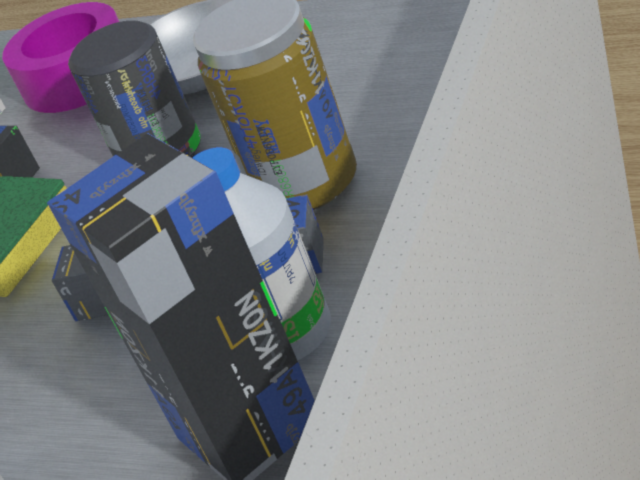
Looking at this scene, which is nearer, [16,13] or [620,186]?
[620,186]

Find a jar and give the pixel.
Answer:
(275, 98)

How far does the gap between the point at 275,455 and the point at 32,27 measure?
1.992 ft

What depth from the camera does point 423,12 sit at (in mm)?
1063

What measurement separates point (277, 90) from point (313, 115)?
38 mm

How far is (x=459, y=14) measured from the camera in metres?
1.043

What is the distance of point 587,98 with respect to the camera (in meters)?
1.020

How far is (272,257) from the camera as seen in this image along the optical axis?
0.727 metres

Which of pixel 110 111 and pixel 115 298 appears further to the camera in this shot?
pixel 110 111

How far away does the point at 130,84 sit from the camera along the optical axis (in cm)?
92.8

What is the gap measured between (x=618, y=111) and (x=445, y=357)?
1.795 m

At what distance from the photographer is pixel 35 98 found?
1114 mm

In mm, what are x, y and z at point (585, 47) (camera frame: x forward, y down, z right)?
(1015, -162, 224)

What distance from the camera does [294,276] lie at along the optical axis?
746mm

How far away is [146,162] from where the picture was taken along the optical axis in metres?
0.634

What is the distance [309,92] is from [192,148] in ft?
0.599

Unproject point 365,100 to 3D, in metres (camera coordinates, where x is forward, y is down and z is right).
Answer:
(0.983, -0.114, 0.037)

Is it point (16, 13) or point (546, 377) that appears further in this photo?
point (16, 13)
